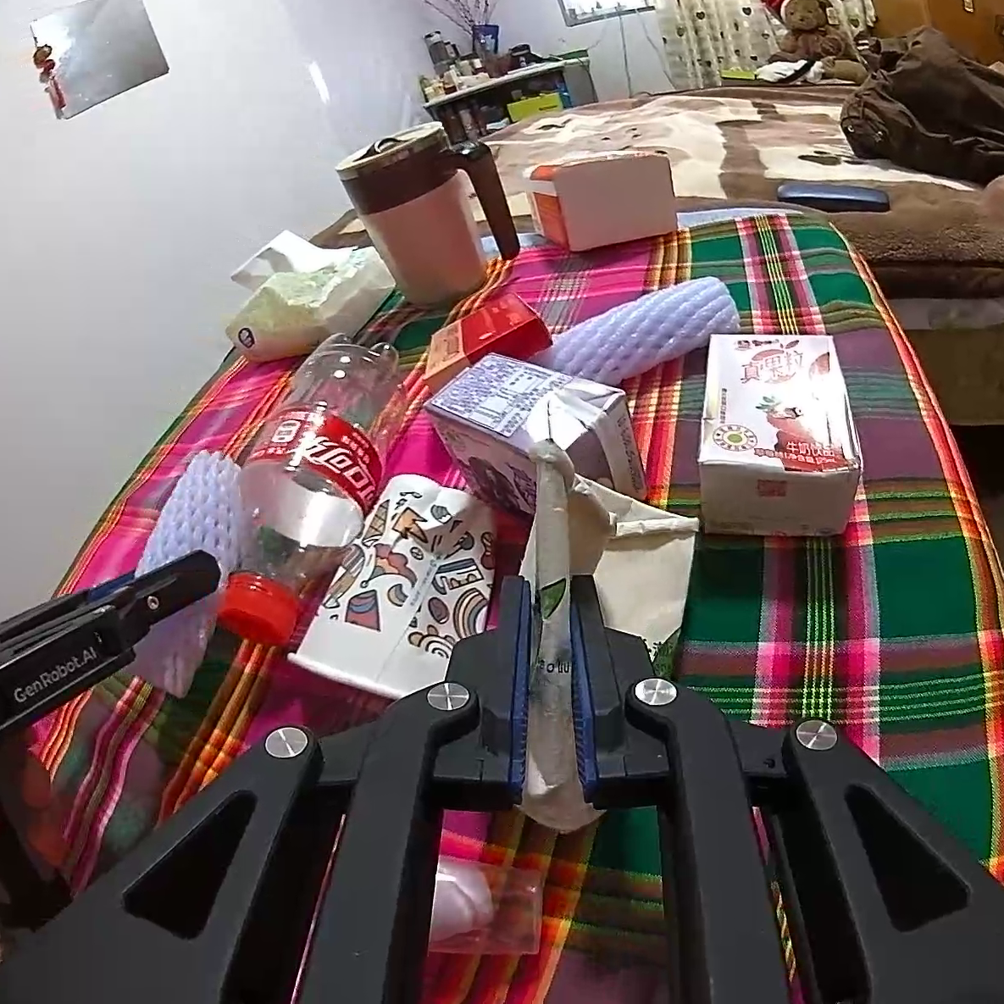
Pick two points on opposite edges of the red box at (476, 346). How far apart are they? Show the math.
Real span ≈ 5.7 cm
Endpoints: (425, 372), (537, 316)
Span in pixels = √((537 − 425)² + (372 − 316)²) = 125 px
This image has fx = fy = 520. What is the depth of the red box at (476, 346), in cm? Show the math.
Depth = focal length × real span ÷ span in pixels = 520 × 5.7 ÷ 125 = 23.7 cm
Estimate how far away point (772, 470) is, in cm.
14.1
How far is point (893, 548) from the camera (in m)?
0.142
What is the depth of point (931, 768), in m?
0.092
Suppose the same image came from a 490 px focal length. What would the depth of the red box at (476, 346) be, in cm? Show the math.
Depth = focal length × real span ÷ span in pixels = 490 × 5.7 ÷ 125 = 22.3 cm
